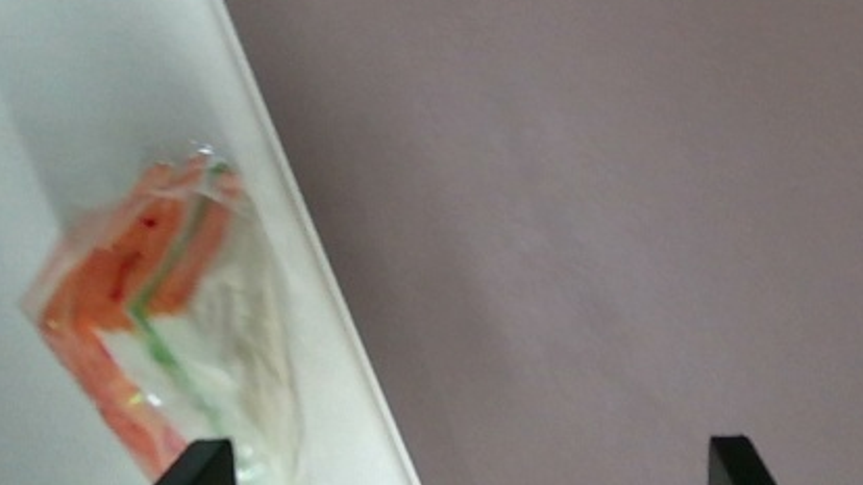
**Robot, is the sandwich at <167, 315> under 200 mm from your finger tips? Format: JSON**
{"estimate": true}

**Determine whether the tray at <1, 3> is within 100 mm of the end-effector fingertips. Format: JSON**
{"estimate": false}

